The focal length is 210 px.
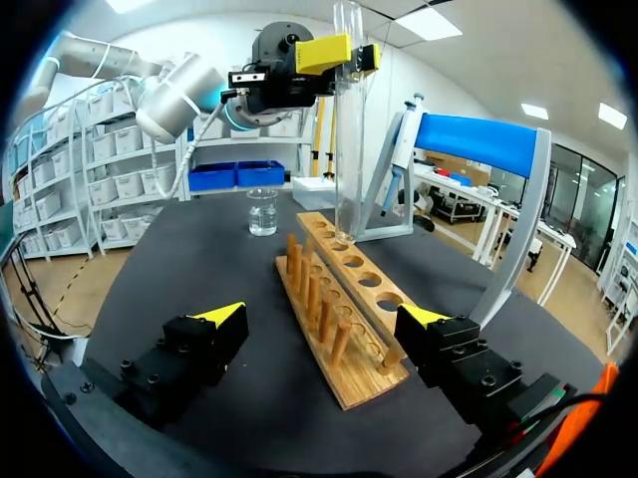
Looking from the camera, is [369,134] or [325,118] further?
[369,134]

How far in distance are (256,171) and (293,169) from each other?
30.51 inches

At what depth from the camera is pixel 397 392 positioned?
145mm

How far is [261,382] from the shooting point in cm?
15.1

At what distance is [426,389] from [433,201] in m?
3.300

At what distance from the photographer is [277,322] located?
0.736ft

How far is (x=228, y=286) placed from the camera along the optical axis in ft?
0.887

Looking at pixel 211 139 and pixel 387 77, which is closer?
pixel 211 139

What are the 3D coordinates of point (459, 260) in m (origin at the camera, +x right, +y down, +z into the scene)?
(0.285, 0.059, 0.373)

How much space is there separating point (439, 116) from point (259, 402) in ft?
1.443

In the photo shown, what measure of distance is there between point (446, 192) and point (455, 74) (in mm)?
2240

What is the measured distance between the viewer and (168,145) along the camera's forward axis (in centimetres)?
128.5

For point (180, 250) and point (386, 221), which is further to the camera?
point (386, 221)

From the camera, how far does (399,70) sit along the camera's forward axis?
2263 mm

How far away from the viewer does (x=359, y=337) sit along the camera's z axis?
0.644 ft

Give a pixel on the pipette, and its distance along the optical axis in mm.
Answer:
(395,164), 316 mm

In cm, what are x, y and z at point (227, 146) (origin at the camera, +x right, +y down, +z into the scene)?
(-102.2, -91.6, 195.9)

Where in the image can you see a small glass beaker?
(261, 211)

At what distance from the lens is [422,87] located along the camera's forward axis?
2.509 m
